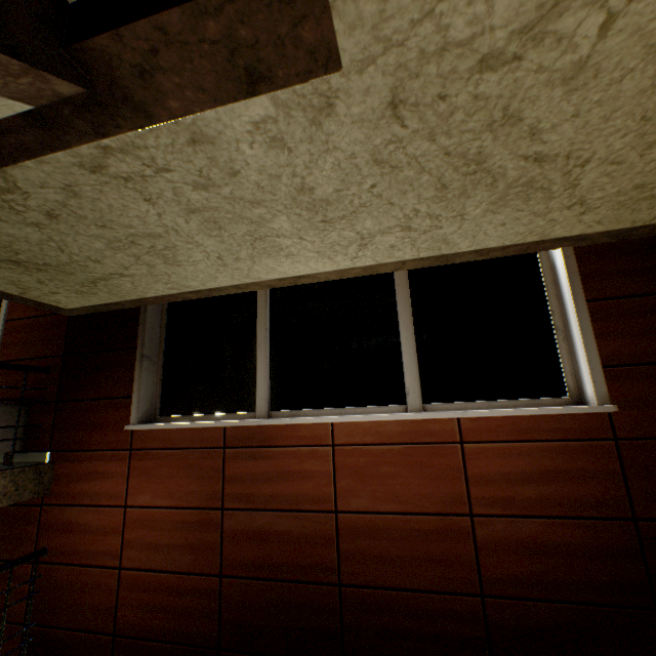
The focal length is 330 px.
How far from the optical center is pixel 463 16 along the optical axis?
1.01 metres

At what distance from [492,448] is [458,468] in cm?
29

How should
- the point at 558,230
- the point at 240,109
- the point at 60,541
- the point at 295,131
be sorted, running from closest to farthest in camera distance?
the point at 240,109 < the point at 295,131 < the point at 558,230 < the point at 60,541

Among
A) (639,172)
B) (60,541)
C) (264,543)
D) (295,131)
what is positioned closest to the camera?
(295,131)

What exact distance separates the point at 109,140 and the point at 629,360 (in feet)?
11.1

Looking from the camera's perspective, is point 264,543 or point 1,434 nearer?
point 264,543

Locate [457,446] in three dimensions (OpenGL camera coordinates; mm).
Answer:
(985, -900, -2492)

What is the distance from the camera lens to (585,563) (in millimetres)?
2160

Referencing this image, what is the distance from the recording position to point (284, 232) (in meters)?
2.18

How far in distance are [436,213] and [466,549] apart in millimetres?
2332

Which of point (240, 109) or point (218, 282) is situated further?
point (218, 282)

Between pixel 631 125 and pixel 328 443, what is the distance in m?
2.62

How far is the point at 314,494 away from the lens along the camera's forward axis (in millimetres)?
2666

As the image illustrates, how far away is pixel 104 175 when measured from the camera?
5.25ft

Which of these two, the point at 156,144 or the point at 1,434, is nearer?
the point at 156,144

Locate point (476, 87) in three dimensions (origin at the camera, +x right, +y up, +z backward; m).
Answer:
(0.56, 0.91, -1.24)

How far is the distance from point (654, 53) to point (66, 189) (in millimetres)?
2552

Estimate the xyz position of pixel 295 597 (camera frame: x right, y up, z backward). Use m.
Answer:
(-0.25, -2.08, -2.53)

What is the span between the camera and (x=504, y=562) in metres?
2.27

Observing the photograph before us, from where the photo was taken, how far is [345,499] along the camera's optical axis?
102 inches

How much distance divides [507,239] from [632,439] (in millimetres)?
1616

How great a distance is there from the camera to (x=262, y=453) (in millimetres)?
2844

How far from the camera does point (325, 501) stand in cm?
263
